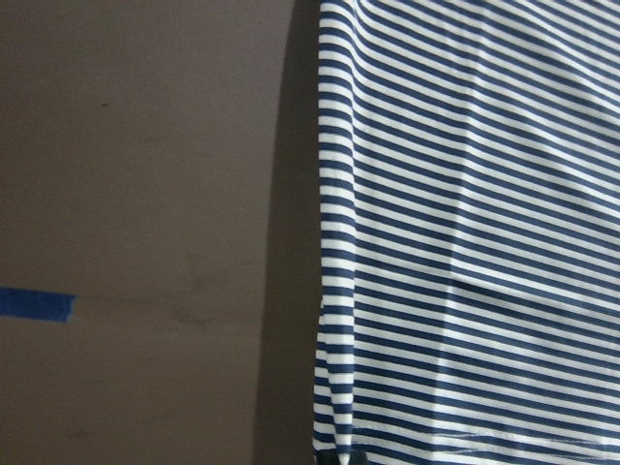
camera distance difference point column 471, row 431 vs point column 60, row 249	4cm
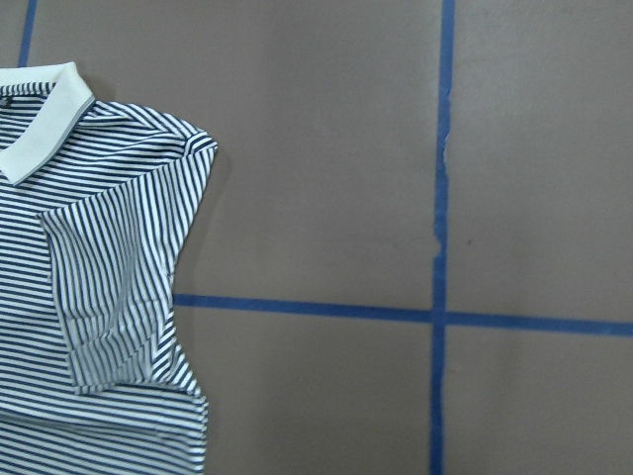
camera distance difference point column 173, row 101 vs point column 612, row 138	8cm
